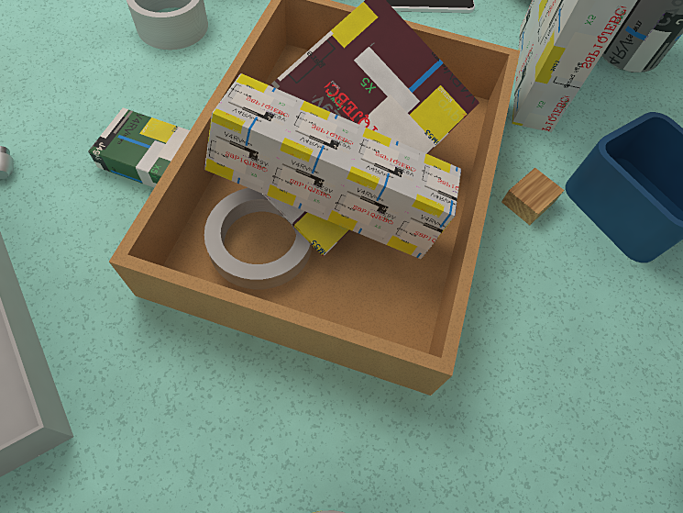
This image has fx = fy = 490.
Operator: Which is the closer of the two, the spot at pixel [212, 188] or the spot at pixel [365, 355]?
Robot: The spot at pixel [365, 355].
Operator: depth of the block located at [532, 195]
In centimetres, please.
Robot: 54.2 cm.
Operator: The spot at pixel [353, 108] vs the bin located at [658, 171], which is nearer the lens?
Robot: The spot at pixel [353, 108].
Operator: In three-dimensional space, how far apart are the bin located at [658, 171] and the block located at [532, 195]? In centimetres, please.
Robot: 16.6 cm.
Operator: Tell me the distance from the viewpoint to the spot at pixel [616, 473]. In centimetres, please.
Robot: 43.8 cm.
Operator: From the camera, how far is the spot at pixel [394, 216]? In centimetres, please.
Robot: 43.8 cm.
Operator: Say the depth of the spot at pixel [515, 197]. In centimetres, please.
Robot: 54.2 cm.
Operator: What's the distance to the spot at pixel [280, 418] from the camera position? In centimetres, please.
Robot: 44.0 cm.
